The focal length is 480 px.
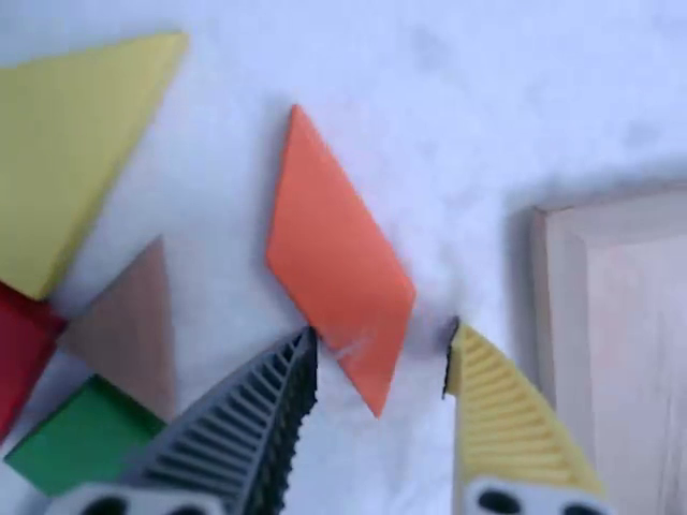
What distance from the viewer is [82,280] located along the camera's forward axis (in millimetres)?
119

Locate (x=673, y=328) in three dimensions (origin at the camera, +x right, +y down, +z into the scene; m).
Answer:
(0.083, 0.017, 0.122)

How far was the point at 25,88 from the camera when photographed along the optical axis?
9.7cm

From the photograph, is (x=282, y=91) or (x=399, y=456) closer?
(x=282, y=91)

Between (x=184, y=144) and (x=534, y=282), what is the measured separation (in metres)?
0.088

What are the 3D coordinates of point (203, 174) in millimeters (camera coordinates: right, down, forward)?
(-32, -19, 111)

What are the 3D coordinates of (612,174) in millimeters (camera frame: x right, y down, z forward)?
(61, -19, 111)

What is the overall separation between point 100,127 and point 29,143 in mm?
16

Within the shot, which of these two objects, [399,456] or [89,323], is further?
[399,456]

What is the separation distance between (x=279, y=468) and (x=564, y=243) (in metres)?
0.076

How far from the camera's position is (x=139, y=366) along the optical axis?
0.384ft

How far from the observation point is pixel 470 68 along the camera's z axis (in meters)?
0.104

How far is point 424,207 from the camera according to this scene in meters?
0.113

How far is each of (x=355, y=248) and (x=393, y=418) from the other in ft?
0.168

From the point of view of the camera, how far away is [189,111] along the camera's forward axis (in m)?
0.107

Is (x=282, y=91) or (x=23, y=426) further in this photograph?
(x=23, y=426)

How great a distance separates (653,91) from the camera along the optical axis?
10.6 centimetres

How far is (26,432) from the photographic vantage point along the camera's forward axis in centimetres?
13.3

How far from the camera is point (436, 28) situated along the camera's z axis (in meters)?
0.102

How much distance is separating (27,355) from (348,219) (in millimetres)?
82
